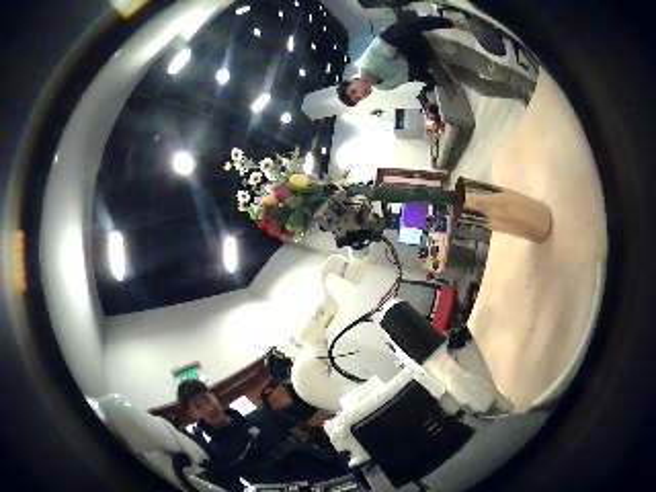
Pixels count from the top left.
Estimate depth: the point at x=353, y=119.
Roughly 389.0 cm

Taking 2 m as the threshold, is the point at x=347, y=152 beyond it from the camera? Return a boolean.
True

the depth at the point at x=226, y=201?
Roughly 247.7 cm

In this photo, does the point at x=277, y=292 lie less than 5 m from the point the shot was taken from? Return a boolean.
True

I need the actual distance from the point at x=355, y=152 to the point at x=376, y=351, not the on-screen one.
Roughly 449.9 cm

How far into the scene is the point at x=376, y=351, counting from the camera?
Roughly 163.8 cm

